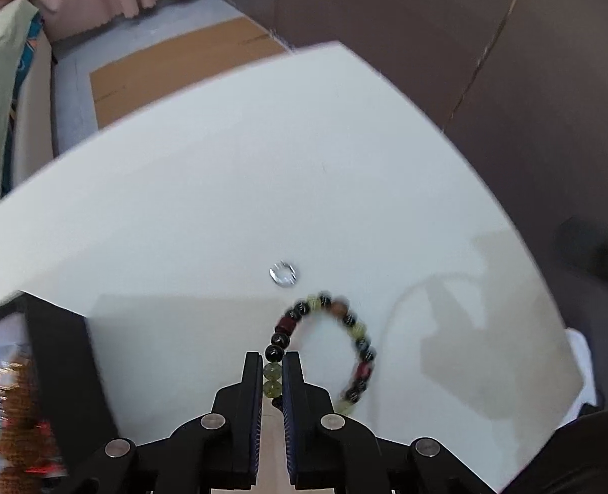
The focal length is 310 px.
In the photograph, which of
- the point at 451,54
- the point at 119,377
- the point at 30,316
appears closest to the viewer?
the point at 30,316

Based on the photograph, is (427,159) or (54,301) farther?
(427,159)

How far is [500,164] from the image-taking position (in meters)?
0.492

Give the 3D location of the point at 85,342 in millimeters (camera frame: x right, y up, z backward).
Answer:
(-121, -51, -135)

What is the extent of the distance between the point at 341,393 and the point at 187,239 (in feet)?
0.392

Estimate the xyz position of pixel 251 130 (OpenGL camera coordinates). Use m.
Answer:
(-0.034, 0.081, -0.201)

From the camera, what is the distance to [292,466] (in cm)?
6.3

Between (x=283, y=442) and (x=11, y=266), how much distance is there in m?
0.218

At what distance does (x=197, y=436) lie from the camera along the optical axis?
0.065 meters

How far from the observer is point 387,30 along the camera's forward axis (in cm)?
55.7

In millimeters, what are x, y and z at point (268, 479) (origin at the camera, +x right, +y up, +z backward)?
(-15, -116, -123)

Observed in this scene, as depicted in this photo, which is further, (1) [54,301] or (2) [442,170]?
(2) [442,170]

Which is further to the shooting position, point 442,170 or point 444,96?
point 444,96

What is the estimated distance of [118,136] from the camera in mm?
194

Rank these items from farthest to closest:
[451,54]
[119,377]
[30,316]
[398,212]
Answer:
[451,54], [398,212], [119,377], [30,316]

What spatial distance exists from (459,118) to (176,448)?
66.4 centimetres

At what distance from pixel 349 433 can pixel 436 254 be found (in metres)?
0.134

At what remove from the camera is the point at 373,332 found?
157 millimetres

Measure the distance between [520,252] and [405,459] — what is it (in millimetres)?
183

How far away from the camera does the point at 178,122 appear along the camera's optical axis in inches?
7.91

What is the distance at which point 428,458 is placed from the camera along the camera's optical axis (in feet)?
0.193

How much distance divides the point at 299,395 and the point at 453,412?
4.44 inches

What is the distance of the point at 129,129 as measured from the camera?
0.646 feet
